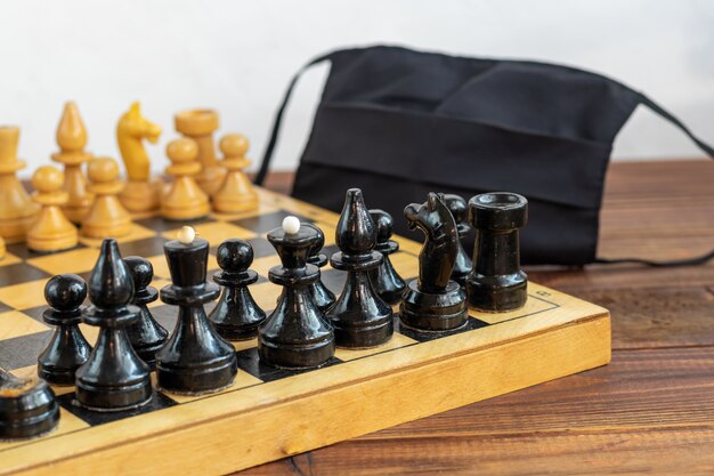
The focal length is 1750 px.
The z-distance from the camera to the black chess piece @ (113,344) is 27.7 in.
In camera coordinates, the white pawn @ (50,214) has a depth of 37.6 in.
